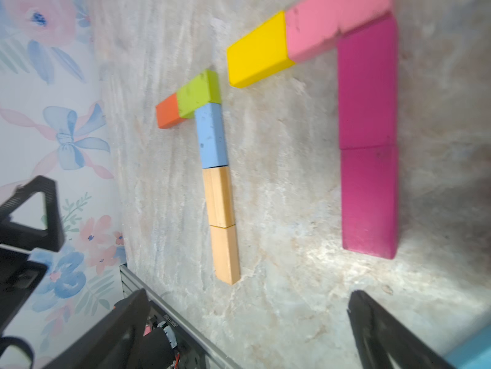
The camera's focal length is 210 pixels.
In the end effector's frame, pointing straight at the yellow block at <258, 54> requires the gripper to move up.
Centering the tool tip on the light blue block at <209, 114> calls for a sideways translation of 4.7 cm left.
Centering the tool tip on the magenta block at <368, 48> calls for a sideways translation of 6.3 cm right.
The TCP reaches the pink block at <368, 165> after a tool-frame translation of 6.7 cm right, 4.3 cm up and 5.0 cm forward.
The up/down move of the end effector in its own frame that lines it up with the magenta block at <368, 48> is 10.0 cm up.
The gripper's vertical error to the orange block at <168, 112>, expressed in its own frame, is 4.7 cm up.
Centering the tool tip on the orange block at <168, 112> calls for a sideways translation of 11.1 cm left.
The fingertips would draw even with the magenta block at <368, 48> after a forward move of 7.0 cm.
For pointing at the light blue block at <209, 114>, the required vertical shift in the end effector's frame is up.
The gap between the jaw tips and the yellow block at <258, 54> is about 16.1 cm.
